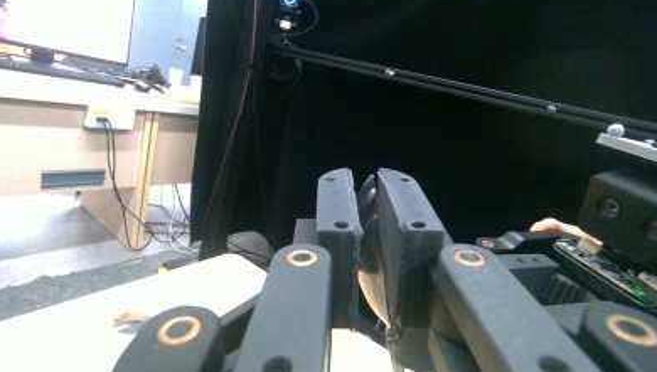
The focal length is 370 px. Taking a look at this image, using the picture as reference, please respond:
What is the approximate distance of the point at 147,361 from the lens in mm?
50

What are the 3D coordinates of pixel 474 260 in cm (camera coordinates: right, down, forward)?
(2.9, 1.5, 7.2)

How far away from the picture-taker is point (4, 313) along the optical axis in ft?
3.903

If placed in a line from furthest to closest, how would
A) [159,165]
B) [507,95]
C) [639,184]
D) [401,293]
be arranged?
[159,165] > [507,95] > [639,184] > [401,293]

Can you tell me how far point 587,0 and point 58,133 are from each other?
66.84 inches

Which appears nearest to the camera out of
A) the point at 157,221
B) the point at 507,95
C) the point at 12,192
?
the point at 507,95

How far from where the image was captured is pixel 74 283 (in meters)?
1.396

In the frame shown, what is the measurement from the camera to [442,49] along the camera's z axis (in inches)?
45.23

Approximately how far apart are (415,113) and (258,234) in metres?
0.965

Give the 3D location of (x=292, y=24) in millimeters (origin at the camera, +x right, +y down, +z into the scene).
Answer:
(-149, -661, 1480)

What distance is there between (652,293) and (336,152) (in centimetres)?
133.0

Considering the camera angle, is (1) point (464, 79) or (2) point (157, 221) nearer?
(1) point (464, 79)

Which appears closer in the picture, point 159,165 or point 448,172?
point 448,172

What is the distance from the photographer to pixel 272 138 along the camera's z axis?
1.626 meters

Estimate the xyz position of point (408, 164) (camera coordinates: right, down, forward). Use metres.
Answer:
(0.277, -0.077, 1.272)

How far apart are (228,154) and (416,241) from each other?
1.520 m

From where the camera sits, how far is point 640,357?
61mm

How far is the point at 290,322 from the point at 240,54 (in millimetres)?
1551

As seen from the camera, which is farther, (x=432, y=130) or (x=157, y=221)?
(x=157, y=221)

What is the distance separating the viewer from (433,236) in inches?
3.14

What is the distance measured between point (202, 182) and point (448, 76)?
1.066 m

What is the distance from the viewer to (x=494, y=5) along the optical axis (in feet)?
3.439

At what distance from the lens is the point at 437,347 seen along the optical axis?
0.075 m
